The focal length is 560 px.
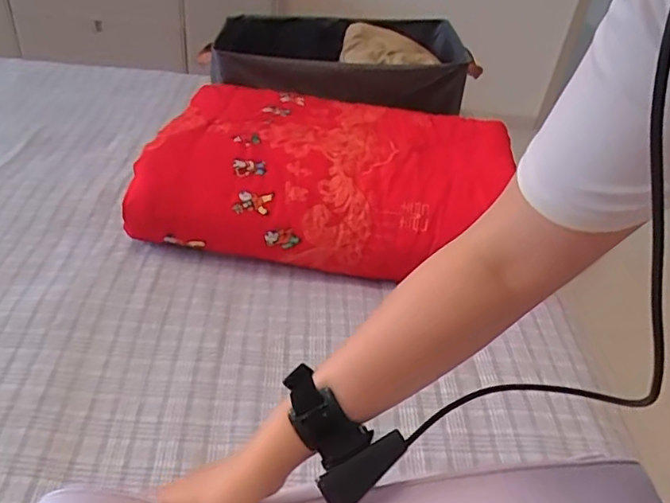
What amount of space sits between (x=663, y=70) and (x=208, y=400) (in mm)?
537

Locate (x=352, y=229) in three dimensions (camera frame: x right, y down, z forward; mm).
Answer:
(24, -30, 767)

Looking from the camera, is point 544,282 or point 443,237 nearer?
point 544,282

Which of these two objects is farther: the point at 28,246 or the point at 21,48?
the point at 21,48

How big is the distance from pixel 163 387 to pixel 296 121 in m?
0.479

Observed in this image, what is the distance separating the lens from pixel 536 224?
0.346 metres

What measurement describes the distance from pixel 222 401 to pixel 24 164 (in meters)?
0.633

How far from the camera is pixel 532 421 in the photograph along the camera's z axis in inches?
24.67

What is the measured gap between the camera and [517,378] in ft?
2.229

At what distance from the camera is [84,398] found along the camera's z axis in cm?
61.2

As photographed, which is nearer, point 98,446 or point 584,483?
point 584,483

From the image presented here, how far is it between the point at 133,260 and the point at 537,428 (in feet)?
1.867

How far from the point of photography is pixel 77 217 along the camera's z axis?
0.864 m

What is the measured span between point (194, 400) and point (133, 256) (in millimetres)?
272

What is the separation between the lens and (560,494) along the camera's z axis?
0.428 metres

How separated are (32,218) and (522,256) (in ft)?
2.491

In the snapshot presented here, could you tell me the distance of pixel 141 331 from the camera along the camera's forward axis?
0.690 metres

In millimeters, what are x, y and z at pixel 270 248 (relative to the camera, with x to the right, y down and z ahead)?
(-89, -4, 772)

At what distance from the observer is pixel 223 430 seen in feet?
1.980

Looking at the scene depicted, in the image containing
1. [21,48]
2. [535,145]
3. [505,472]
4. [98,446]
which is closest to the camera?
[535,145]

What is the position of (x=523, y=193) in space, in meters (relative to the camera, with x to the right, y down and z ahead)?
(0.112, -0.035, 0.335)

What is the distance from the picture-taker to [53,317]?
2.253ft

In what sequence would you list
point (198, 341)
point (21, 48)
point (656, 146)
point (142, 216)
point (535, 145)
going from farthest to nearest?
point (21, 48), point (142, 216), point (198, 341), point (535, 145), point (656, 146)
